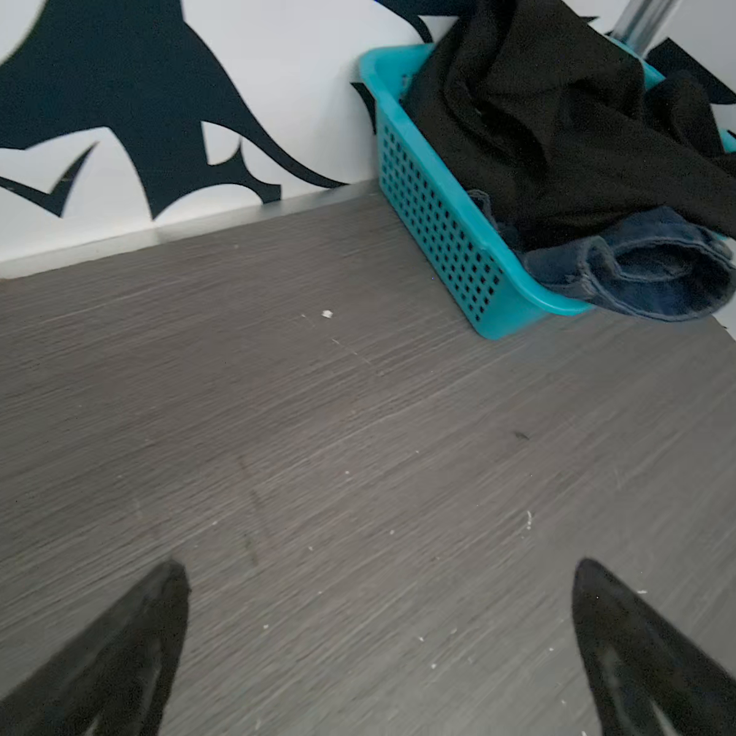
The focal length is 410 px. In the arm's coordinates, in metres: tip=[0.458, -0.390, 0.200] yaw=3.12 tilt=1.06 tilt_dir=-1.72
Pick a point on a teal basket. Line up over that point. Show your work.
Teal basket: at (503, 300)
Going straight down, the gripper lands at: (302, 620)
Error right in the picture ≈ 0.126 m
Error up in the picture ≈ 0.191 m
Picture right, in the arm's axes = (cos(yaw), sin(yaw)) = (cos(3.12), sin(3.12)) = (-1.000, 0.022)
Picture up, in the arm's axes = (-sin(yaw), cos(yaw)) = (-0.022, -1.000)
Move = error right × picture right + error up × picture up = 0.126 × (-1.000, 0.022) + 0.191 × (-0.022, -1.000) = (-0.130, -0.188) m
Goal = tip + move = (0.458, -0.390) + (-0.130, -0.188) = (0.328, -0.578) m
Distance to move = √((-0.130)² + (-0.188)²) = 0.229 m
Already lined up (within 0.02 m)? 0.229 ≥ 0.02, so no
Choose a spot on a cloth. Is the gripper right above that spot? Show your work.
Cloth: at (655, 269)
Going straight down, the gripper lands at: (302, 620)
Error right in the picture ≈ 0.200 m
Error up in the picture ≈ 0.181 m
Picture right, in the arm's axes = (cos(yaw), sin(yaw)) = (cos(3.12), sin(3.12)) = (-1.000, 0.022)
Picture up, in the arm's axes = (-sin(yaw), cos(yaw)) = (-0.022, -1.000)
Move = error right × picture right + error up × picture up = 0.200 × (-1.000, 0.022) + 0.181 × (-0.022, -1.000) = (-0.204, -0.177) m
Goal = tip + move = (0.458, -0.390) + (-0.204, -0.177) = (0.254, -0.567) m
Distance to move = √((-0.204)² + (-0.177)²) = 0.270 m
Lined up (within 0.02 m)? 0.270 ≥ 0.02, so no
